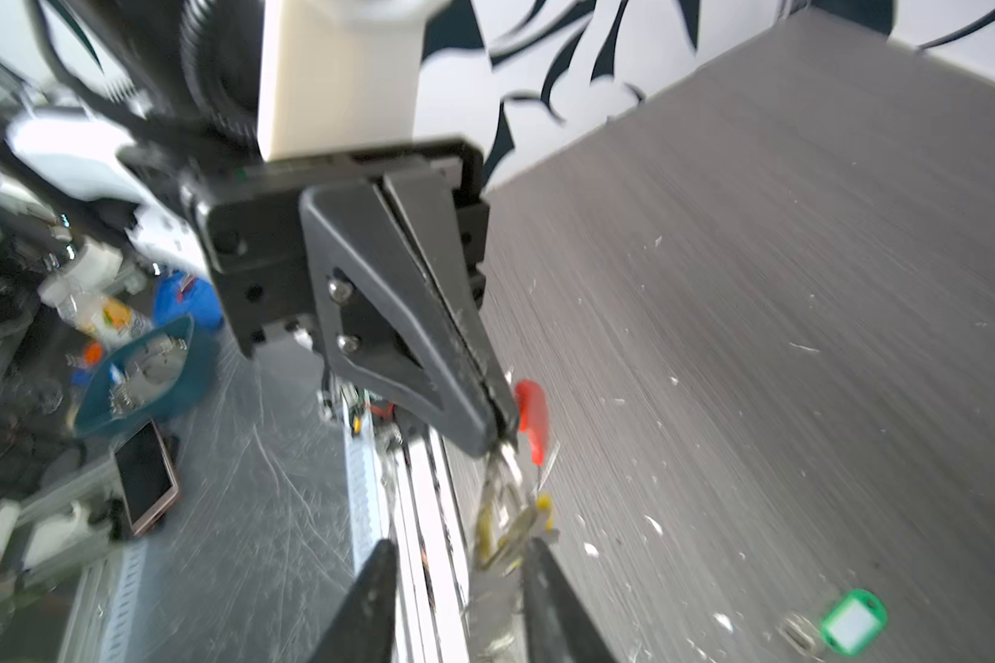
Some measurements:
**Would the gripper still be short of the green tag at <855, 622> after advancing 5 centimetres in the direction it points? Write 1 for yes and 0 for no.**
1

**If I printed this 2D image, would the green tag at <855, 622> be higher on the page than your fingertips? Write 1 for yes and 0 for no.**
0.

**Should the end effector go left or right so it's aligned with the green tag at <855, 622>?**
Right.

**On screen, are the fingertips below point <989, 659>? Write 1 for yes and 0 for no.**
0.

